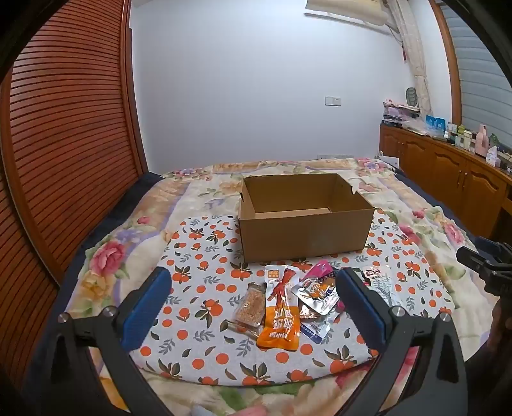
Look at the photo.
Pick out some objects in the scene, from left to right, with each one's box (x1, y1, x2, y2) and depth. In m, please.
orange print cloth: [131, 211, 453, 386]; 0.279 m
clear plastic food packet: [226, 320, 262, 340]; 0.282 m
clear plastic food packet: [233, 283, 266, 328]; 0.310 m
cardboard box: [239, 173, 374, 262]; 0.381 m
orange snack packet: [256, 265, 302, 351]; 0.278 m
pink snack packet: [299, 260, 333, 282]; 0.370 m
clear plastic food packet: [300, 306, 340, 344]; 0.280 m
clear plastic food packet: [362, 266, 404, 307]; 0.344 m

